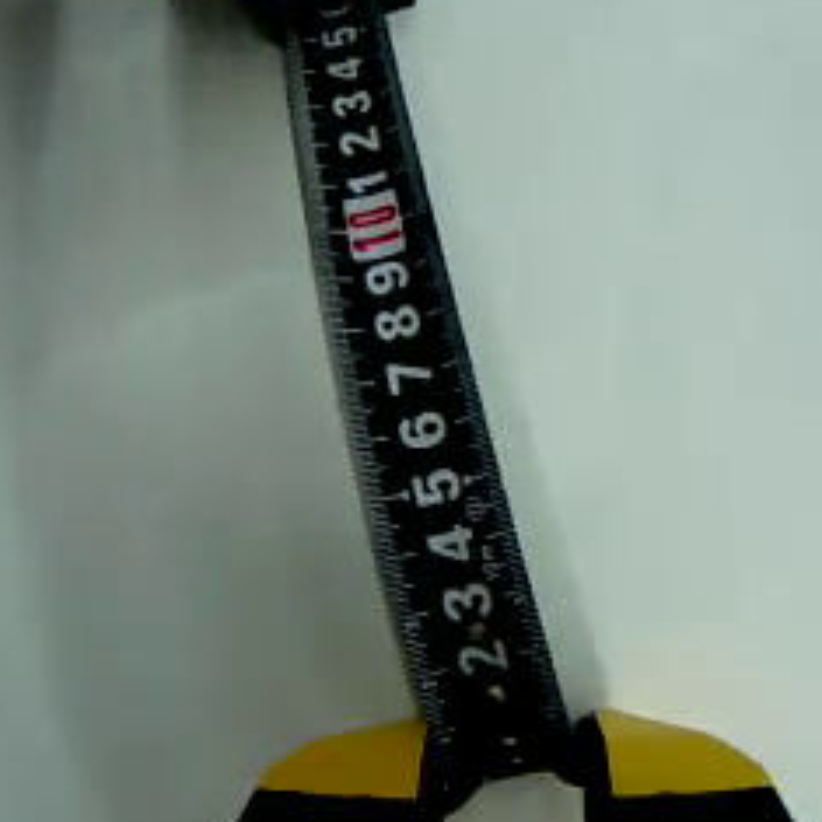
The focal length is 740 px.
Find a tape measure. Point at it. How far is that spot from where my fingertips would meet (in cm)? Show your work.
Where the fingertips would meet: at (542, 707), depth ≈ 12.5 cm
Tape measure: at (445, 536), depth ≈ 11.8 cm
Forward = object depth − fingertip depth = 11.8 − 12.5 = -0.7 cm
Right of the fingertips ≈ -1.6 cm
Down from the fingertips ≈ -3.4 cm
Total distance = √(forward² + right² + down²) = √((-0.7)² + (-1.6)² + (-3.4)²) = 3.8 cm
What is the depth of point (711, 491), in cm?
13.3
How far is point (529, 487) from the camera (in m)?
0.135
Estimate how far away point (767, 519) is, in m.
0.131
